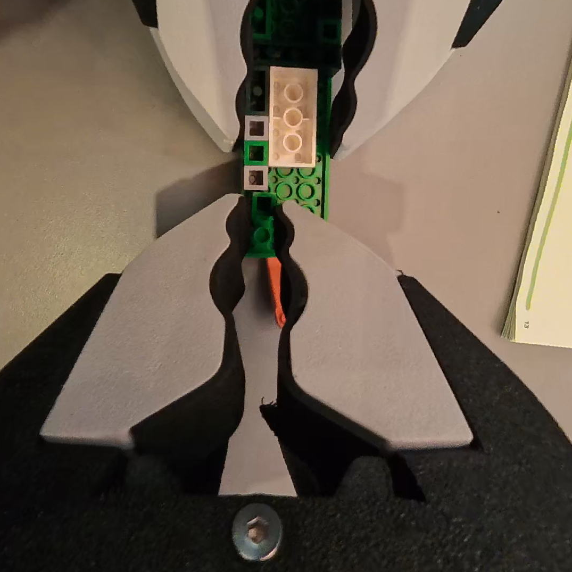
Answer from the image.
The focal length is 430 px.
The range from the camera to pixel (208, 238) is ten centimetres.
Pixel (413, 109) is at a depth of sixteen centimetres.
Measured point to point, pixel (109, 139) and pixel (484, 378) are fourteen centimetres apart.
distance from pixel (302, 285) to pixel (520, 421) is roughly four centimetres
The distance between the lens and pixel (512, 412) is seven centimetres.
